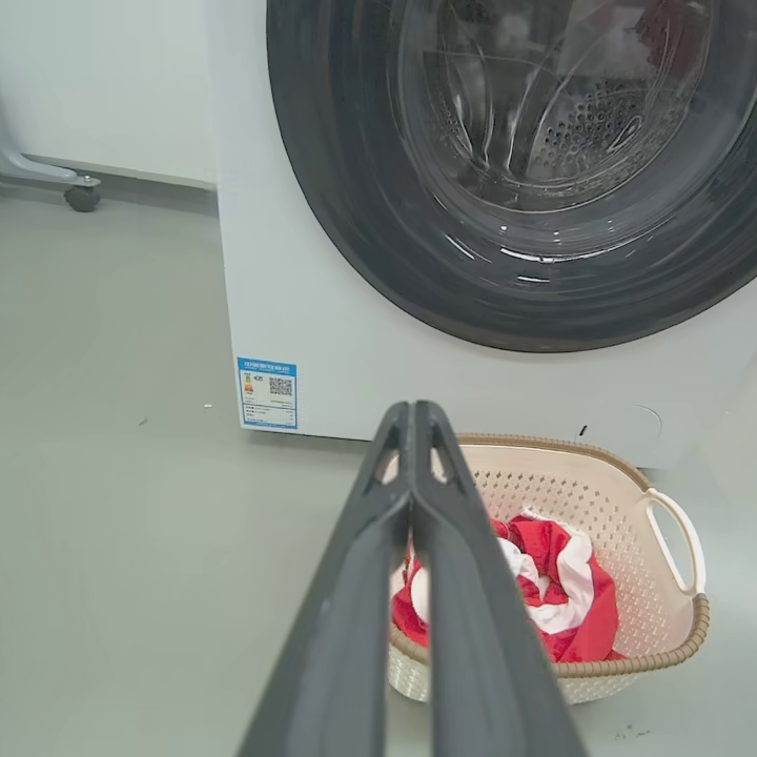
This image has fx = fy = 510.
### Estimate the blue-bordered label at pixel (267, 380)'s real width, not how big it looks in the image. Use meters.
0.07 meters.

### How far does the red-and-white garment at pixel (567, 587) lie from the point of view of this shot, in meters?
0.54 meters.

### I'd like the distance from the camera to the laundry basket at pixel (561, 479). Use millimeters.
571 millimeters.

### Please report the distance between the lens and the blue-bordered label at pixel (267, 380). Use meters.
0.62 meters.

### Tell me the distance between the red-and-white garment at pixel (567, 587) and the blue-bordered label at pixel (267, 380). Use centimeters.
41 centimeters.

